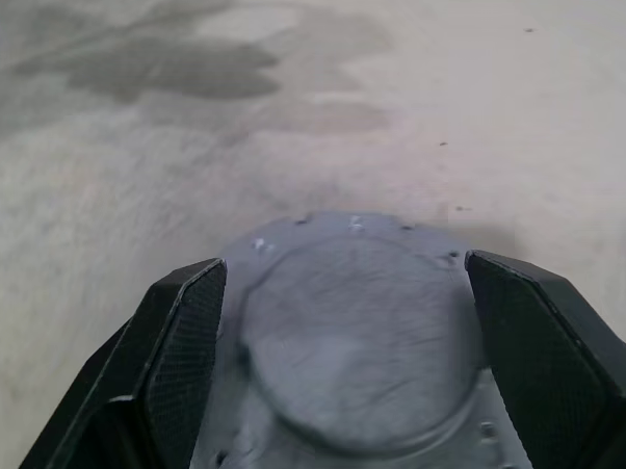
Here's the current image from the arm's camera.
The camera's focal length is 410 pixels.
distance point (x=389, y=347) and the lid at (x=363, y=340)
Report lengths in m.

~0.006 m

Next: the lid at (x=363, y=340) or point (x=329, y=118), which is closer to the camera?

It looks like the lid at (x=363, y=340) is nearer.

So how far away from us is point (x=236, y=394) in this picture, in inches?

It's about 3.6 in away.

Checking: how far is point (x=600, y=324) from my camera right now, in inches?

Depth: 2.6 in.

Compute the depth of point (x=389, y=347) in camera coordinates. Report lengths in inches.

Around 3.7 in.

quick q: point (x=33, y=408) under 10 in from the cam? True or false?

True

